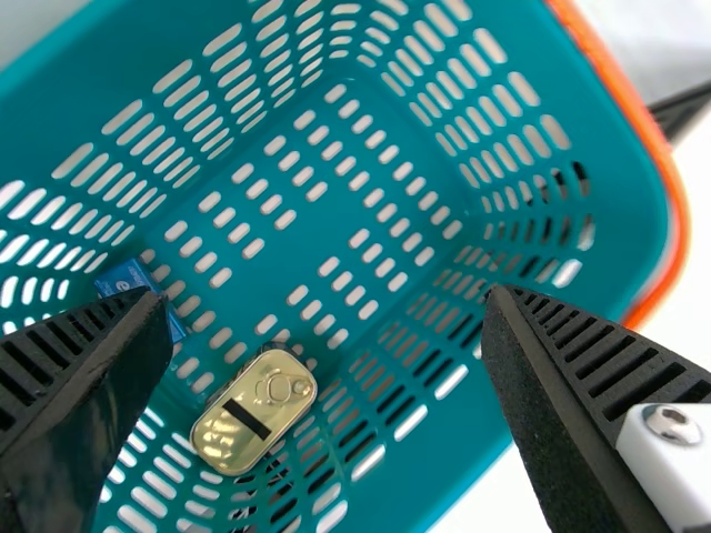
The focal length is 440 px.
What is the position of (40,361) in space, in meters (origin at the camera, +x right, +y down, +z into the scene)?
(-0.060, 0.019, 0.081)

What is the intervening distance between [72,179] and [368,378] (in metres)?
0.226

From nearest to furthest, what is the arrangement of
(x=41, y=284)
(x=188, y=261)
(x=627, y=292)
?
(x=627, y=292) < (x=41, y=284) < (x=188, y=261)

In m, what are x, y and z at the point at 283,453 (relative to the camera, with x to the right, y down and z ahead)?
(-0.053, 0.143, 0.318)

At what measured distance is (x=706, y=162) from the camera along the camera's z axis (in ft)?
0.965

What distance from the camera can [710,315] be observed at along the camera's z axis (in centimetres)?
29.8

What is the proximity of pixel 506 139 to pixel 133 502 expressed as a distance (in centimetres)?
32.4

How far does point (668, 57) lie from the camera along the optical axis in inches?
13.85

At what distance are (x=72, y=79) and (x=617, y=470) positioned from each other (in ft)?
0.713

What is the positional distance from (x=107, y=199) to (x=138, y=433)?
0.542 ft

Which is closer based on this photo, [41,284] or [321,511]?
[321,511]

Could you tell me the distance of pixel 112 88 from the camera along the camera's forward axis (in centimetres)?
19.6

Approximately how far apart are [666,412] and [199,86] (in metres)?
0.255

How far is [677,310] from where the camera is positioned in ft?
0.963

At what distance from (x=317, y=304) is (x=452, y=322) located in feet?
0.422

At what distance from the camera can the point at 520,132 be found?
26.5 cm

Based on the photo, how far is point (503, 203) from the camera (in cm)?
32.9

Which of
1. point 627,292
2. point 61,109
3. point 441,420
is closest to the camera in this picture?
point 61,109

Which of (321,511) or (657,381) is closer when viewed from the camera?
(657,381)

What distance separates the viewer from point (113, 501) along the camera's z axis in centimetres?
25.0

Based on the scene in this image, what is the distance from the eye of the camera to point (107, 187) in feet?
0.834

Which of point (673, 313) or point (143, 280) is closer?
point (673, 313)

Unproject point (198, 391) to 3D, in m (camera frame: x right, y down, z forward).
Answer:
(-0.133, 0.111, 0.364)
